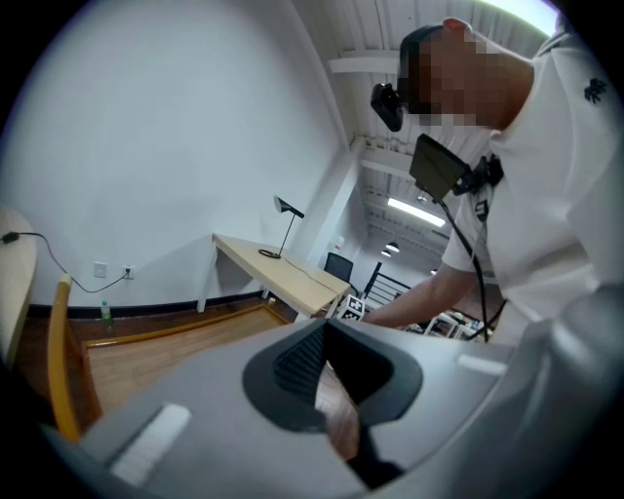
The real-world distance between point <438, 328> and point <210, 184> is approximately 3.9 meters.
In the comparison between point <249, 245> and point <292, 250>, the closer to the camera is point <249, 245>.
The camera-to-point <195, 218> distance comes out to 0.8 meters.
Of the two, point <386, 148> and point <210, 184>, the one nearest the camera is point <210, 184>.
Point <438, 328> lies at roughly 2.2 meters from the camera.
